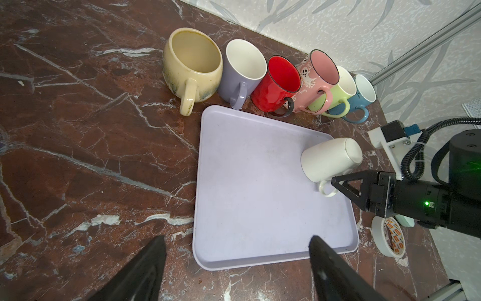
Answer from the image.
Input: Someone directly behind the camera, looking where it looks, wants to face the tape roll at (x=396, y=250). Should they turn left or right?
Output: right
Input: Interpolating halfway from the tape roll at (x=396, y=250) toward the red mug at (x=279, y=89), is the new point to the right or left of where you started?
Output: left
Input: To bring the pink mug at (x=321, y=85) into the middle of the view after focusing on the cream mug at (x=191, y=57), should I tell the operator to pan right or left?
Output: right
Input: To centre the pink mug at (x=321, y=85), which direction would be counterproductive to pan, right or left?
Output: left
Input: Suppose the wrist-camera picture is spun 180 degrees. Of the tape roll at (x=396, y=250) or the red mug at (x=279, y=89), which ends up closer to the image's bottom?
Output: the red mug
